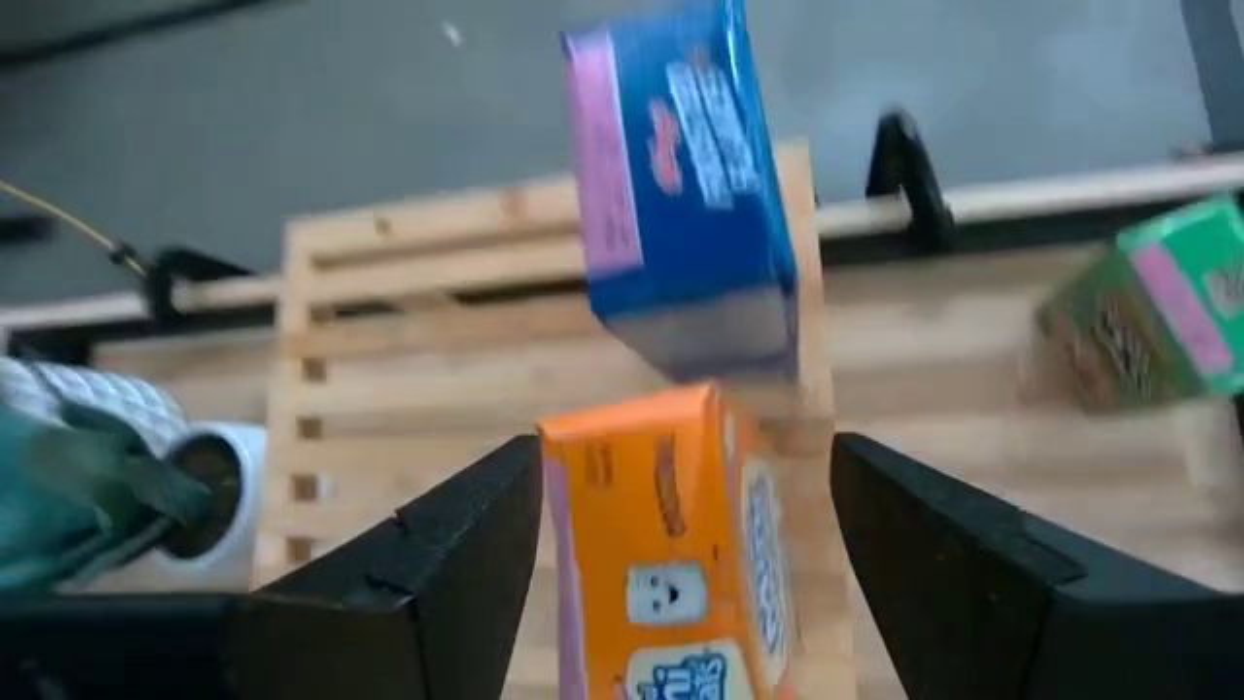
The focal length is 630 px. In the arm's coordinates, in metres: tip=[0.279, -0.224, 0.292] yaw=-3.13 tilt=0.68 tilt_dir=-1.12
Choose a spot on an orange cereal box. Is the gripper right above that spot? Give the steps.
Orange cereal box: at (669, 525)
Spot straight below the gripper: (695, 457)
Offset right in the picture ~ -0.005 m
Offset up in the picture ~ -0.012 m
Picture right, in the arm's axes = (cos(yaw), sin(yaw)) = (cos(-3.13), sin(-3.13)) = (-1.000, -0.012)
Picture up, in the arm's axes = (-sin(yaw), cos(yaw)) = (0.012, -1.000)
Move = offset right * picture right + offset up * picture up = -0.005 * (-1.000, -0.012) + (-0.012) * (0.012, -1.000) = (0.005, 0.012) m
Target = tip + move = (0.279, -0.224) + (0.005, 0.012) = (0.284, -0.212) m
Distance to move = sqrt(0.005**2 + 0.012**2) = 0.013 m
Lined up (within 0.02 m)? 0.013 < 0.02, so yes
